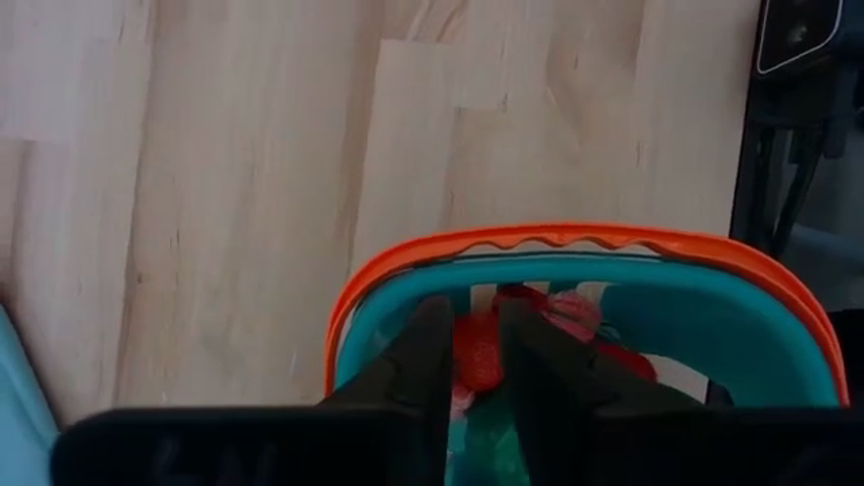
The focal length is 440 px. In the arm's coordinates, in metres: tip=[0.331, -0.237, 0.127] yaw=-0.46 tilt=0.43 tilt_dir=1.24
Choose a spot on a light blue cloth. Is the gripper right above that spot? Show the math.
Light blue cloth: at (29, 427)
Going straight down, the gripper lands at: (469, 300)
Gap right in the image ≈ -0.259 m
Gap up in the image ≈ -0.075 m
Image right, in the arm's axes = (cos(yaw), sin(yaw)) = (cos(-0.46), sin(-0.46)) = (0.896, -0.444)
Image up, in the arm's axes = (-sin(yaw), cos(yaw)) = (0.444, 0.896)
Move = gap right × image right + gap up × image up = -0.259 × (0.896, -0.444) + (-0.075) × (0.444, 0.896) = (-0.265, 0.048) m
Target = tip + move = (0.331, -0.237) + (-0.265, 0.048) = (0.066, -0.189) m
Distance to move = √((-0.265)² + 0.048²) = 0.269 m
Lined up (within 0.02 m)? 0.269 ≥ 0.02, so no
